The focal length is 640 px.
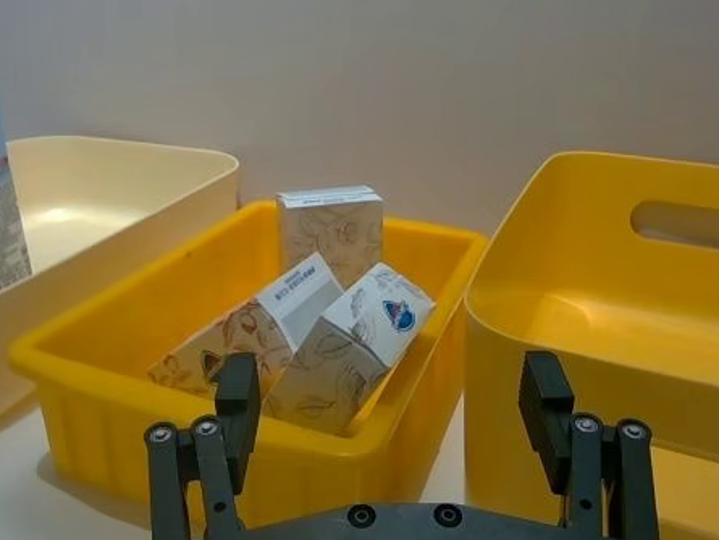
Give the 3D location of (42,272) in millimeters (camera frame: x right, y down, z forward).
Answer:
(-171, 1, 340)

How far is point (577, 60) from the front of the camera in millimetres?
435

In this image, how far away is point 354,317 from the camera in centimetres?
25.6

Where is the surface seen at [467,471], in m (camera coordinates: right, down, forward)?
(0.044, 0.083, 0.264)

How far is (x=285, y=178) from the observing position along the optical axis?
0.56 m

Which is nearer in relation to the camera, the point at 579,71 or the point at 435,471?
the point at 435,471

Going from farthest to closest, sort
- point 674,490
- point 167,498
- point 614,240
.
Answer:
point 614,240
point 674,490
point 167,498

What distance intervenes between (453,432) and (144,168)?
0.40 metres

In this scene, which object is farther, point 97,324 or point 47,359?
point 97,324

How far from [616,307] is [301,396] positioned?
30.2cm

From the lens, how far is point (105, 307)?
33.4 cm

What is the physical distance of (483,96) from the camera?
1.535 feet

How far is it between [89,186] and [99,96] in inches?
3.55

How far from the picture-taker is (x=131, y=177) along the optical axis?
0.61 m

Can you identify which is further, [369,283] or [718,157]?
[718,157]

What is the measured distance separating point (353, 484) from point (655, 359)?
0.907 ft

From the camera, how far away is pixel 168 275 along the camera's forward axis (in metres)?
0.38

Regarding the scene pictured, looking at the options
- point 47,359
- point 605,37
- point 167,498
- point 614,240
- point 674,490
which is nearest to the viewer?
point 167,498

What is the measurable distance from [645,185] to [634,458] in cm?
34.7

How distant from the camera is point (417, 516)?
0.12 metres

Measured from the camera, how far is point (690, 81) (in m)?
0.41

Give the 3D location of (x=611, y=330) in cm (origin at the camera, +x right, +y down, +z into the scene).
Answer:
(18.0, 4.3, 45.7)

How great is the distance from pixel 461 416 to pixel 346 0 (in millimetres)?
317
